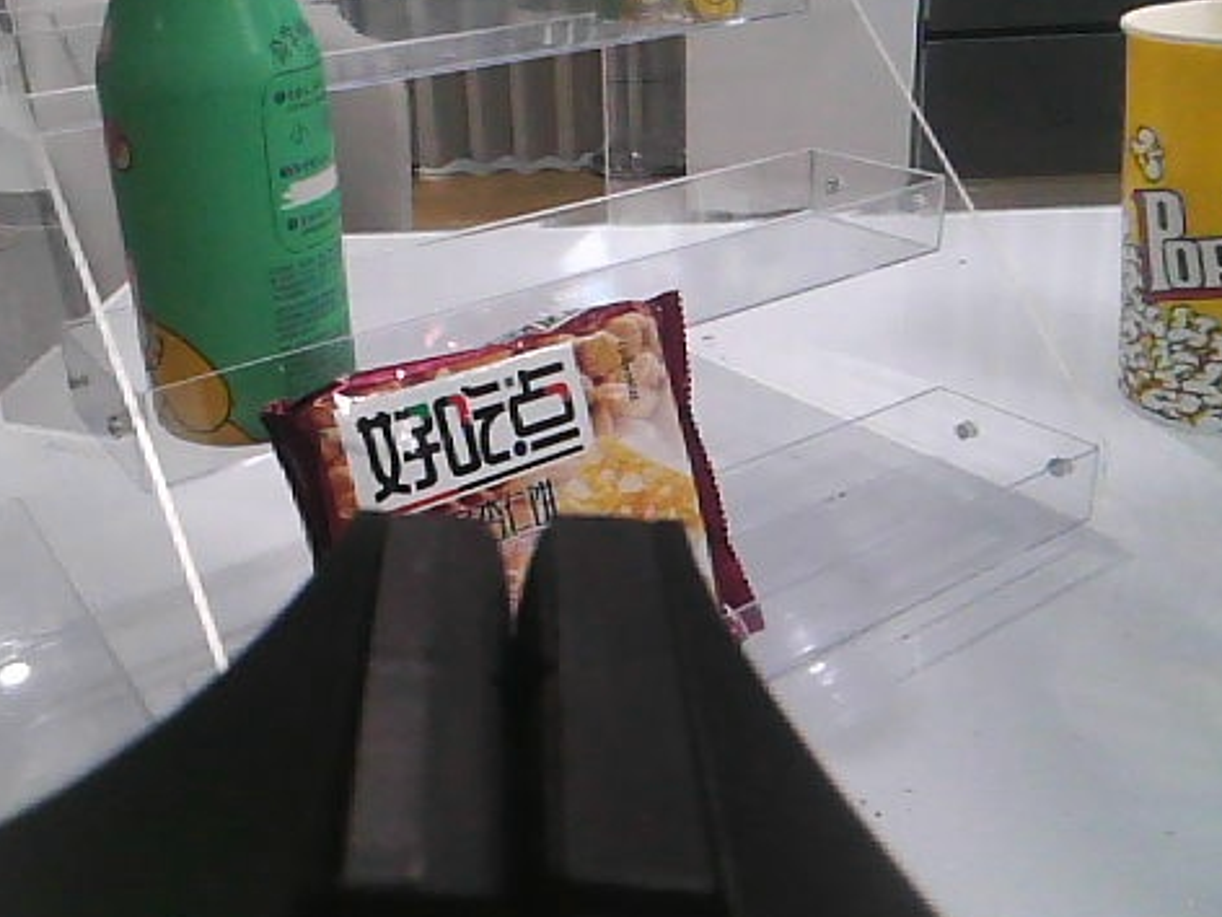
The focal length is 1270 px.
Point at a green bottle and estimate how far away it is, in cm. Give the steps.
Location: (211, 58)
Edge pixels: (100, 109), (321, 79)
Apparent size = sqrt((321 - 100)^2 + (109 - 79)^2) = 223 px
Real size ≈ 6.3 cm
Depth = focal length * real size / apparent size = 1270 * 6.3 / 223 = 35.9 cm
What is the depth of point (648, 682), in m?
0.088
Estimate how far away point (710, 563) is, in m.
0.415
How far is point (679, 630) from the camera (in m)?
0.095
